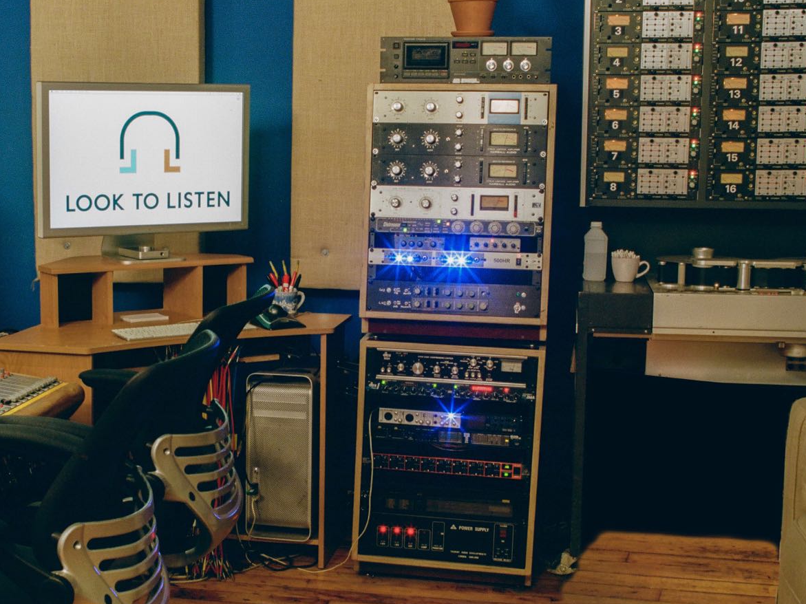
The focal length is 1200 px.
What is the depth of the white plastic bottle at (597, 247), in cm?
369.1
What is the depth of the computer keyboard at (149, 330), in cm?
343.8
